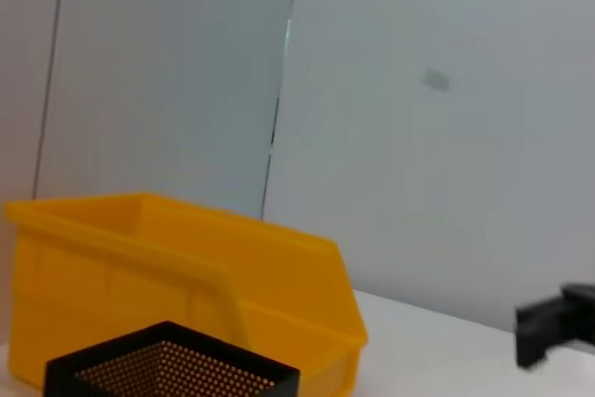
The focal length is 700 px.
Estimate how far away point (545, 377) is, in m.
0.65
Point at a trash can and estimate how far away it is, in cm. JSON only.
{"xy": [182, 294], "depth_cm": 40.8}
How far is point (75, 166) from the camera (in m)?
0.59
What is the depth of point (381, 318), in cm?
74.9
